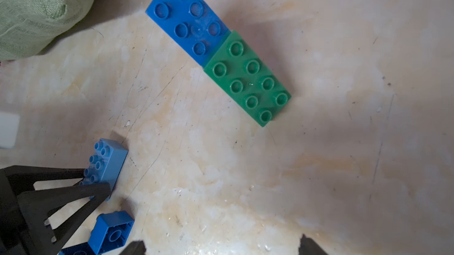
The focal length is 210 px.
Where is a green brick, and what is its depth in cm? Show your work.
Pixel: (250, 80)
Edges: (217, 49), (279, 110)
Span in the image = √((279 − 217)² + (110 − 49)²) = 87 px
Physical span ≈ 6.6 cm
Depth = focal length × physical span ÷ span in the image = 210 × 6.6 ÷ 87 = 15.9 cm
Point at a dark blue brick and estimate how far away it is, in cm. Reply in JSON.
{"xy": [189, 19], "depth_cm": 14.3}
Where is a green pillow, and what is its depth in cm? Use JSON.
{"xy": [2, 8], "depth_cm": 22.9}
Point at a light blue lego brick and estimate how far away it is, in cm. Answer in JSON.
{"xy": [107, 162], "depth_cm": 23.7}
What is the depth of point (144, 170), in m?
0.236
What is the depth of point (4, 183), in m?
0.194
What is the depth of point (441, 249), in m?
0.121
